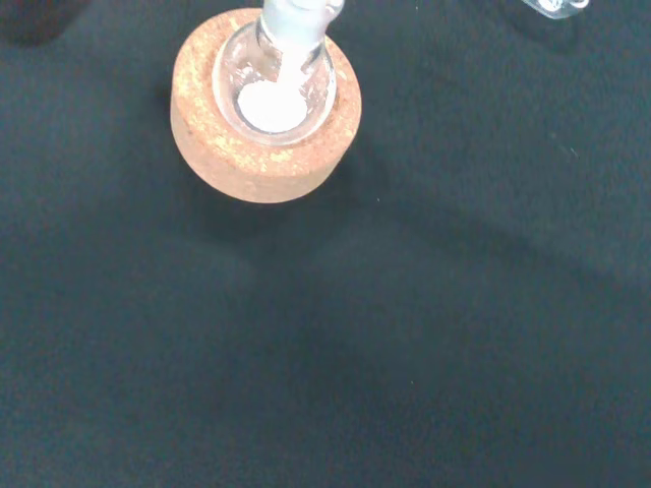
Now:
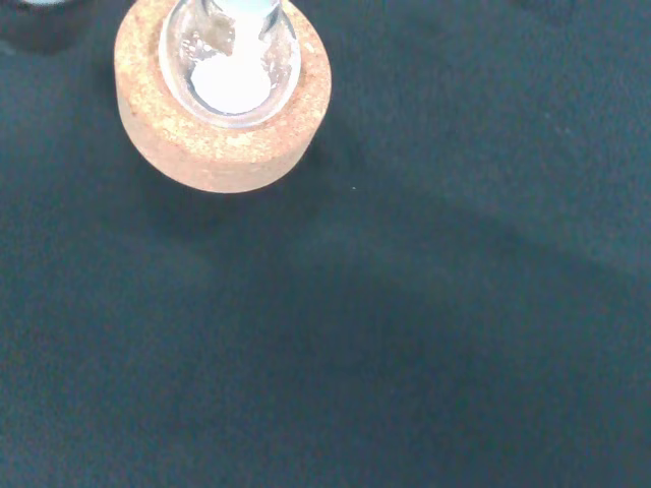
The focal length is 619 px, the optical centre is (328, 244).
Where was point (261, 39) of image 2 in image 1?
[304, 70]
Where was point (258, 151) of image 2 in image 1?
[298, 166]
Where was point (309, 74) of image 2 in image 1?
[342, 99]
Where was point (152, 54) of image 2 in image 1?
[205, 80]
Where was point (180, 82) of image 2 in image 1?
[229, 105]
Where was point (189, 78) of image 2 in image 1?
[236, 101]
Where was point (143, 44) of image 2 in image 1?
[198, 71]
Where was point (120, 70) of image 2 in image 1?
[178, 94]
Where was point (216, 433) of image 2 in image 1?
[256, 416]
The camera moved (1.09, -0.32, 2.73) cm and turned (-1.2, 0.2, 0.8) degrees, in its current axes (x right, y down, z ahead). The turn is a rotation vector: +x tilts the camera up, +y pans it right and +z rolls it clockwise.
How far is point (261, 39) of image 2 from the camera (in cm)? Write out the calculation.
Match in image 1: (304, 70)
Lens distortion: small
With the camera's turn undone = (304, 70) rotated by (1.2, -0.2, -0.8) degrees = (299, 56)
Parallax in x = 299 - 261 = 38 px
Pixels from centre = 299 - 328 = -29 px
Depth = (focal length * move right - pixels from centre * move ahead) / parallax = (619 * 1.09 - (-29) * 2.73) / 38 = (674.71 - (-79.17)) / 38 = 753.88 / 38 = 19.8 cm
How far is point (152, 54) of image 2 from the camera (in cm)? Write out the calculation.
Match in image 1: (205, 80)
Lens distortion: small
With the camera's turn undone = (205, 80) rotated by (1.2, -0.2, -0.8) degrees = (200, 68)
Parallax in x = 200 - 152 = 48 px
Pixels from centre = 200 - 328 = -128 px
Depth = (focal length * move right - pixels from centre * move ahead) / parallax = (619 * 1.09 - (-128) * 2.73) / 48 = (674.71 - (-349.44)) / 48 = 1024.15 / 48 = 21.3 cm
